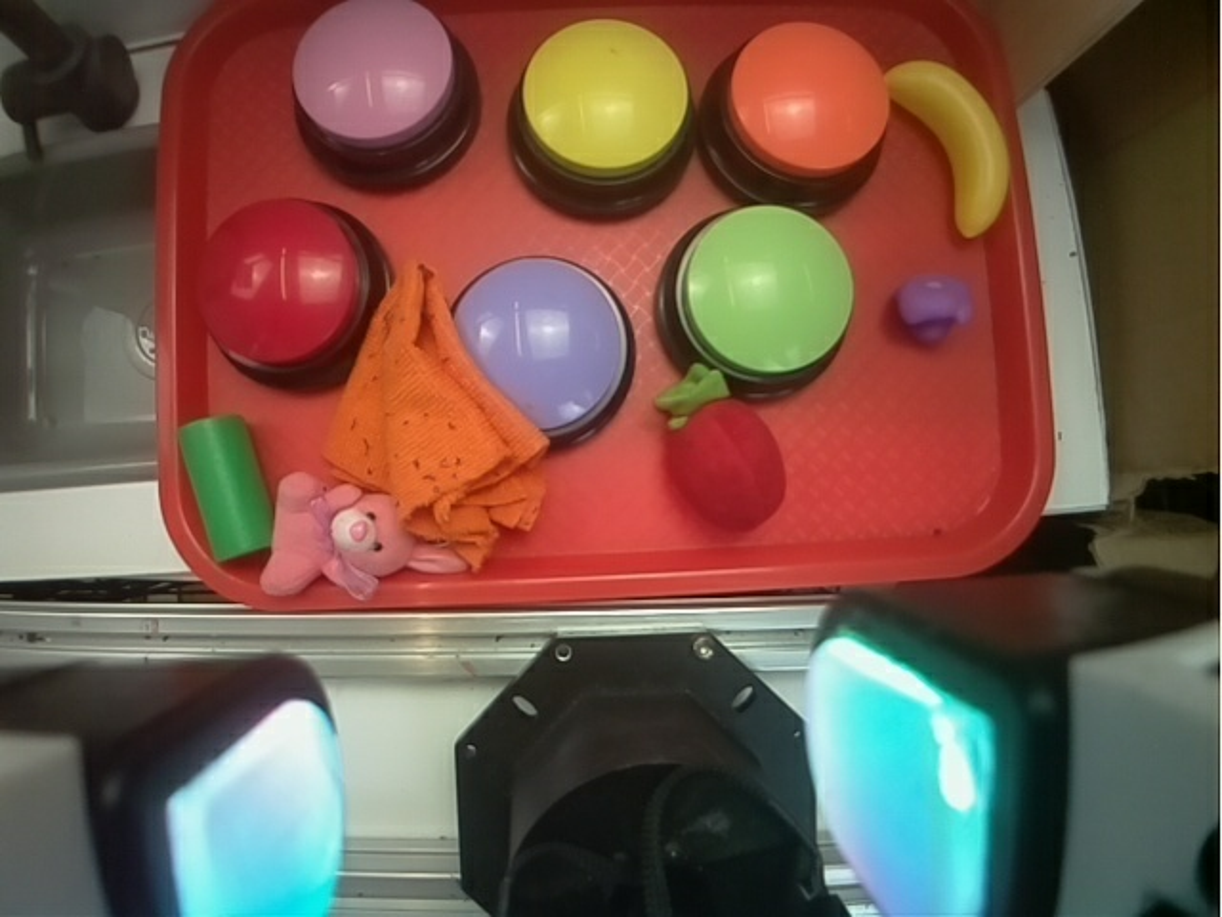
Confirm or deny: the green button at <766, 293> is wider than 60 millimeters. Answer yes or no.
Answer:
Yes.
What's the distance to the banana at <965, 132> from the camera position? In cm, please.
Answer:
It's roughly 27.3 centimeters from the lens.
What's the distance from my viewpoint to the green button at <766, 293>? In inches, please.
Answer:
Looks like 10.1 inches.
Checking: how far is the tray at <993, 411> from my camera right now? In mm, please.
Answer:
293 millimeters or so.
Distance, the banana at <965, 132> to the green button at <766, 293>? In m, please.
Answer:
Roughly 0.130 meters in a straight line.
